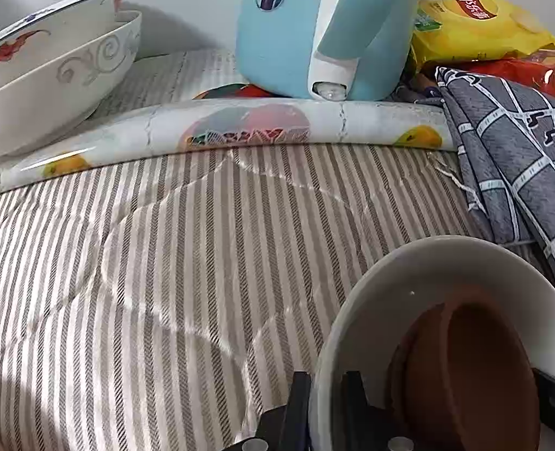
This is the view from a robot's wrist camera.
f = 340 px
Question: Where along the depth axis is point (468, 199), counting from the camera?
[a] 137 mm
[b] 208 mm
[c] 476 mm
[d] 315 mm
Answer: b

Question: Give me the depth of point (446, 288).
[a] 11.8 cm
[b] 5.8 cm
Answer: a

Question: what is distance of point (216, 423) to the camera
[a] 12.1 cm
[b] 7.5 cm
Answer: a

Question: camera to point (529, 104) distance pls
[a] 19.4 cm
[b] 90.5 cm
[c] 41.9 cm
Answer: a

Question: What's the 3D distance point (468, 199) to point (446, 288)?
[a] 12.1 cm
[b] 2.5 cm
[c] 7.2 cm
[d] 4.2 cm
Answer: a

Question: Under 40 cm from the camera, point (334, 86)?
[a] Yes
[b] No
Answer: a

